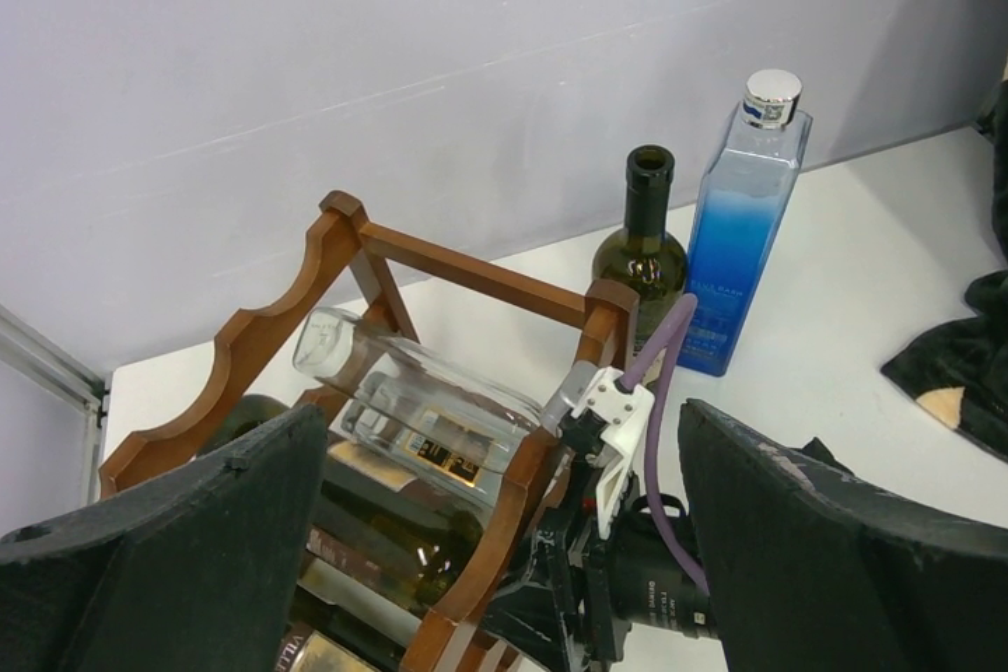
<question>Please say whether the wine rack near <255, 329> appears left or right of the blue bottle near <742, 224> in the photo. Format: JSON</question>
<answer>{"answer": "left"}</answer>
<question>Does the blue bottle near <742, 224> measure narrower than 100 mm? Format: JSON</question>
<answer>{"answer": true}</answer>
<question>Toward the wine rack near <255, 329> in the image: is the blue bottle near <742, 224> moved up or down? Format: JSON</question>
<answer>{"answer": "down"}</answer>
